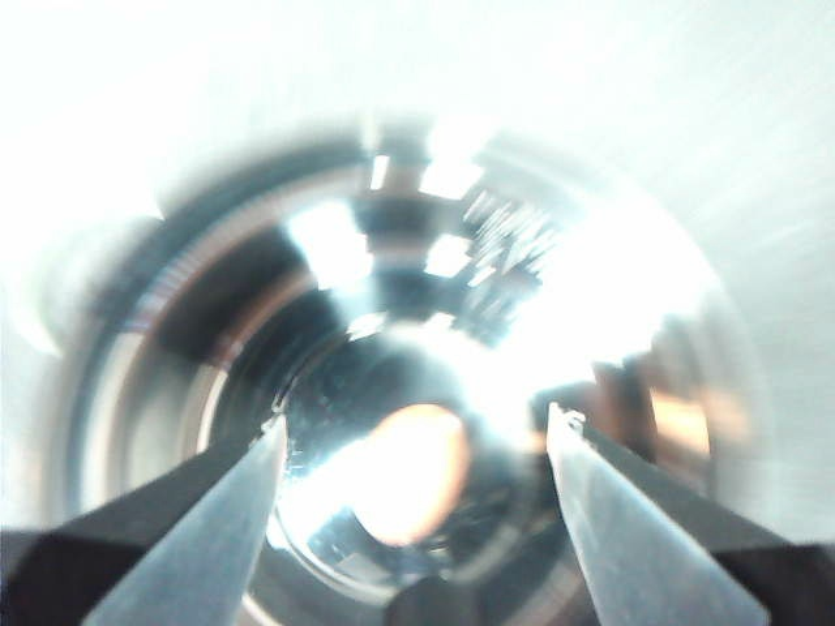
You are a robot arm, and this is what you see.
Based on the hand-eye camera, up or down to aim at the brown egg at (415, 455)? In the picture, down.
what's the forward distance to the brown egg at (415, 455) from the fingertips along the approach axis
Measure in centimetres. Around 11 cm forward.
